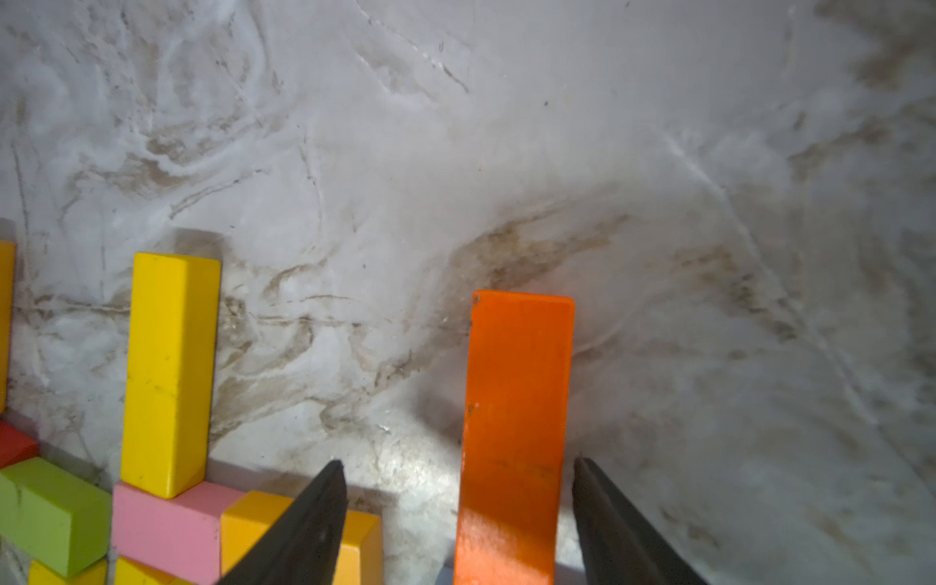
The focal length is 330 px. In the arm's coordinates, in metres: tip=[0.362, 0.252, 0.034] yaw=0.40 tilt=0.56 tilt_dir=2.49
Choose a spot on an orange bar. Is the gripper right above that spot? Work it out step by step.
Orange bar: pixel (517, 404)
Where the gripper would land: (465, 474)
Gap right in the image ≈ 0.015 m
Gap up in the image ≈ 0.021 m
Image right, in the arm's axes = (cos(yaw), sin(yaw)) = (cos(0.40), sin(0.40)) = (0.921, 0.389)
Image up, in the arm's axes = (-sin(yaw), cos(yaw)) = (-0.389, 0.921)
Move = gap right × image right + gap up × image up = 0.015 × (0.921, 0.389) + 0.021 × (-0.389, 0.921) = (0.006, 0.025) m
Goal = tip + move = (0.362, 0.252) + (0.006, 0.025) = (0.368, 0.277) m
Length of the move = √(0.006² + 0.025²) = 0.026 m
Lined up (within 0.02 m)? 0.026 ≥ 0.02, so no
